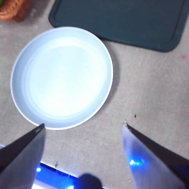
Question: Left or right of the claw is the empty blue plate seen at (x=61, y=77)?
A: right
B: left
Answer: B

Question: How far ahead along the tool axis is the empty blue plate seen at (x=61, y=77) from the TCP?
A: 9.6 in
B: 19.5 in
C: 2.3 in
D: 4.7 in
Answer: A

